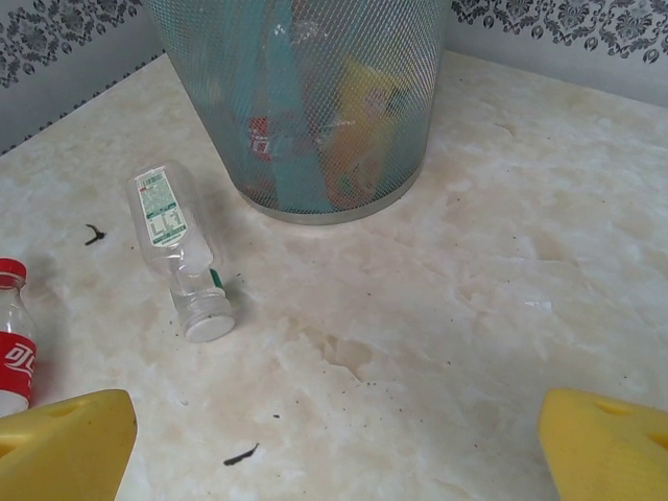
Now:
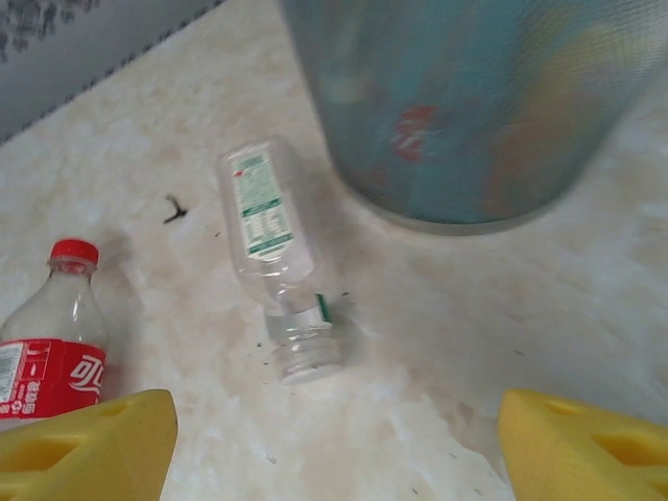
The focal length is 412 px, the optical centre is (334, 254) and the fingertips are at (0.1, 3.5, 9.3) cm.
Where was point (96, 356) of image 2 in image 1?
[27, 345]
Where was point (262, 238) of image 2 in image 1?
[163, 231]
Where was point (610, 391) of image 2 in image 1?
[431, 309]
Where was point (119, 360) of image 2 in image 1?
[49, 355]
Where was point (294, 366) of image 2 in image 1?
[193, 319]
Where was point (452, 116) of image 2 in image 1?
[278, 122]
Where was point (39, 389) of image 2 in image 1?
out of view
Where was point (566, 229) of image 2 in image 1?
[399, 208]
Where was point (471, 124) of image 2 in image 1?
[292, 128]
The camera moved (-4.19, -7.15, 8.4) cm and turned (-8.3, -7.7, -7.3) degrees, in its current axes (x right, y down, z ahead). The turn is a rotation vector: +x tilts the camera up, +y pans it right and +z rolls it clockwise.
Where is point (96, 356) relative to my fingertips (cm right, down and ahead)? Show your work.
Same point in image 1: (27, 345)
Lens distortion: small
Corrected for the turn = (27, 345) rotated by (8.3, 7.7, 7.3) degrees = (105, 247)
Parallax in y = 247 − 356 = -109 px
Pixels from centre = 247 − 254 = -7 px
Depth = (focal length × move down − pixels from centre × move ahead) / parallax = (412 × (-7.15) − (-7) × 8.4) / (-109) = (-2945.8 − (-58.8)) / (-109) = -2887 / (-109) = 26.5 cm
Right of the camera ≈ -15.5 cm
Down from the camera ≈ 6.6 cm
From the fingertips = (right, down, depth) − fingertips = (-15.5, 6.6, 26.5) − (0.1, 3.5, 9.3) = (-15.6, 3.1, 17.2) cm
Would the fingertips close on that exact spot? no
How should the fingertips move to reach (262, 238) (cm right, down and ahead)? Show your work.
Same point in image 1: (163, 231)
Lens distortion: small
Corrected for the turn = (163, 231) rotated by (8.3, 7.7, 7.3) degrees = (230, 155)
Parallax in y = 155 − 238 = -83 px
Pixels from centre = 155 − 254 = -99 px
Depth = (focal length × move down − pixels from centre × move ahead) / parallax = (412 × (-7.15) − (-99) × 8.4) / (-83) = (-2945.8 − (-831.6)) / (-83) = -2114.2 / (-83) = 25.5 cm
Right of the camera = (x − centre x) × depth / focal length = (262 − 334) × 25.5 / 412 = -4.5 cm
Down from the camera = (y − centre y) × depth / focal length = (238 − 254) × 25.5 / 412 = -1.0 cm
From the fingertips = (right, down, depth) − fingertips = (-4.5, -1.0, 25.5) − (0.1, 3.5, 9.3) = (-4.6, -4.5, 16.2) cm
Would the fingertips close on that exact spot? no
